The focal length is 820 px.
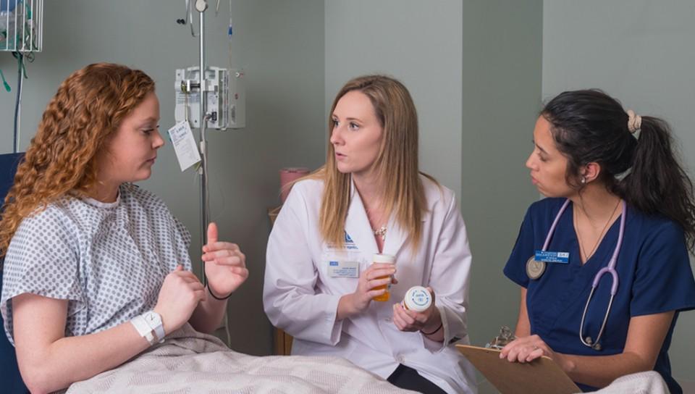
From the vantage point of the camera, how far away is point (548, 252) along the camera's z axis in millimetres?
2154

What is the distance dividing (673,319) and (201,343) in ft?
3.77

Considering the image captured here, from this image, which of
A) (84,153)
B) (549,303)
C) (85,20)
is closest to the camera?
(84,153)

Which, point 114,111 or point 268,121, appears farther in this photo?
point 268,121

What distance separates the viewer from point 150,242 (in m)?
1.91

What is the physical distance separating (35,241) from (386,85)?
1.05 m

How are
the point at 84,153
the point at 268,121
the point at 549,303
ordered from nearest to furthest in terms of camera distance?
the point at 84,153 → the point at 549,303 → the point at 268,121

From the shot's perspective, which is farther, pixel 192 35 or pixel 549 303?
pixel 192 35

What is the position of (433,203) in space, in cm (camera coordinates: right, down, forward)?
(24, 2, 233)

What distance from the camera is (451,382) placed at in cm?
216

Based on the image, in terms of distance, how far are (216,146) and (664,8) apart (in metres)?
2.12

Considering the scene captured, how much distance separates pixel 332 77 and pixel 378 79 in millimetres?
1478

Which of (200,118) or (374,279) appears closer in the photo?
(374,279)

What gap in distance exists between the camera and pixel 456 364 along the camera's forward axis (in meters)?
2.21

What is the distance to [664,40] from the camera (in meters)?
3.71

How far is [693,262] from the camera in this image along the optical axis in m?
3.65

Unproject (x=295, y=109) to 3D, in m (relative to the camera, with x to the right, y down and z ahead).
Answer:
(-0.23, -0.39, 3.62)

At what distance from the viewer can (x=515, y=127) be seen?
3762 mm

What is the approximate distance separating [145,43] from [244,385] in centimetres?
175

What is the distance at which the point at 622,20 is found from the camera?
12.5ft

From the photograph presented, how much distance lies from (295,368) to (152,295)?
40 centimetres

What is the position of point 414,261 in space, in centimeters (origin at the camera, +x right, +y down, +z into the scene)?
(18, 18, 226)

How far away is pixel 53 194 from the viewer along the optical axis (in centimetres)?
172
